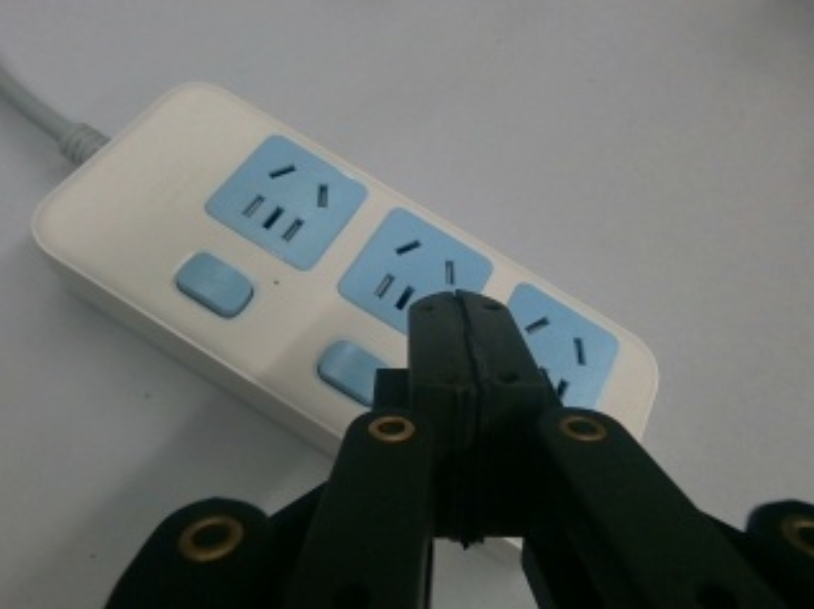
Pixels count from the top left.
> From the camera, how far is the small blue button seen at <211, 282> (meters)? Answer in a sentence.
The small blue button seen at <211, 282> is at a depth of 0.140m.
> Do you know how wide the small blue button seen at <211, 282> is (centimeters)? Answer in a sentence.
The small blue button seen at <211, 282> measures 1.2cm across.
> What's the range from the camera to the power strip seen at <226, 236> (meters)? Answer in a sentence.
The power strip seen at <226, 236> lies at roughly 0.148m from the camera.
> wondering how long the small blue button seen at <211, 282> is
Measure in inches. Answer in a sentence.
From one end to the other, the small blue button seen at <211, 282> is roughly 0.7in.
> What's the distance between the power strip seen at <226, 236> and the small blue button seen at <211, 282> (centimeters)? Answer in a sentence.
Between the power strip seen at <226, 236> and the small blue button seen at <211, 282>, the distance is 1.5cm.
